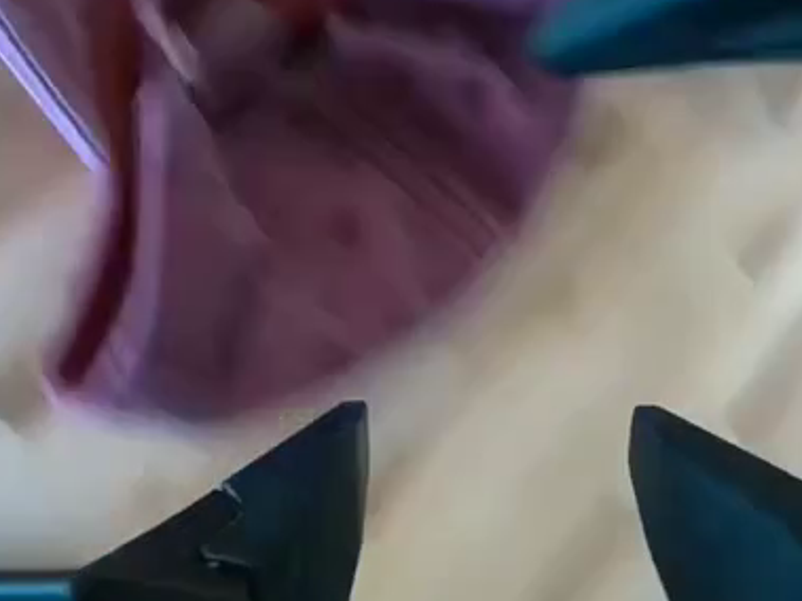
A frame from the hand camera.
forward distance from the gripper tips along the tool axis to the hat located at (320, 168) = 12.6 centimeters
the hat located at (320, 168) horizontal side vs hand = left
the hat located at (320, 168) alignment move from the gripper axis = left: 5.3 centimeters, up: 2.6 centimeters
